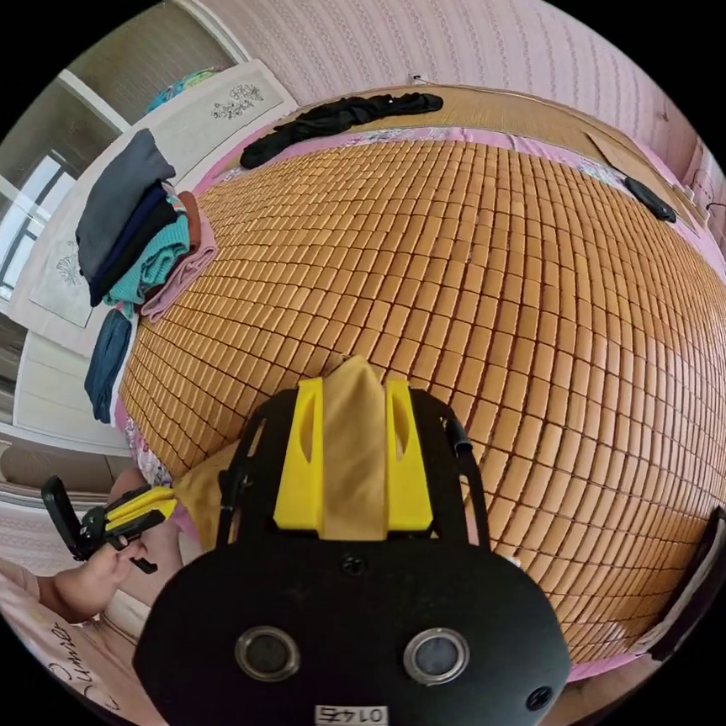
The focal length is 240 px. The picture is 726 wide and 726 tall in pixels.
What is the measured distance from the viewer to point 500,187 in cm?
25.2

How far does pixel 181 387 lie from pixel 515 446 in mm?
406

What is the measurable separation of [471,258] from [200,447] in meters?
0.38

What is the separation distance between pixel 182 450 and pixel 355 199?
434 mm

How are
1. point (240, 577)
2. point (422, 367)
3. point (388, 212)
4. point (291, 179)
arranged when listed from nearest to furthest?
point (240, 577)
point (422, 367)
point (388, 212)
point (291, 179)

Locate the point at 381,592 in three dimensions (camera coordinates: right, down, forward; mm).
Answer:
(4, 47, 35)

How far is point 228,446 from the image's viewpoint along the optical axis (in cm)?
22.4

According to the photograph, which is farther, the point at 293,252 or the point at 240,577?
the point at 293,252

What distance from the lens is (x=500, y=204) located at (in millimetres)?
240

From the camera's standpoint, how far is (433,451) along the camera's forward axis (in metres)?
0.08

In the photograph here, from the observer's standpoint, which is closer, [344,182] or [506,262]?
[506,262]

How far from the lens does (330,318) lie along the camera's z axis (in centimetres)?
24.7

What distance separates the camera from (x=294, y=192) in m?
0.38

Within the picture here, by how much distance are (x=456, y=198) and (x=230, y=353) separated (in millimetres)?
355

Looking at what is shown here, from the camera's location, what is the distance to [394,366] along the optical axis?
207 mm

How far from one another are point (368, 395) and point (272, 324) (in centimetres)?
14.9

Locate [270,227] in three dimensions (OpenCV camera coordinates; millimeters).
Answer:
(-154, -231, 347)

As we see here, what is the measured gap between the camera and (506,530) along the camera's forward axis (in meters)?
0.13

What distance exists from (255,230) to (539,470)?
50.8 cm

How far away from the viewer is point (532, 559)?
11.5cm

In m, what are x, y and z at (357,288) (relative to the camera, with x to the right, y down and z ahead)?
(-0.006, -0.080, 0.249)

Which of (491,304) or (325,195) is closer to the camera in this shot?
(491,304)

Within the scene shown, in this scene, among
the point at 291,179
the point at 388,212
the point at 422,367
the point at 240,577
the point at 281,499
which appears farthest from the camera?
the point at 291,179
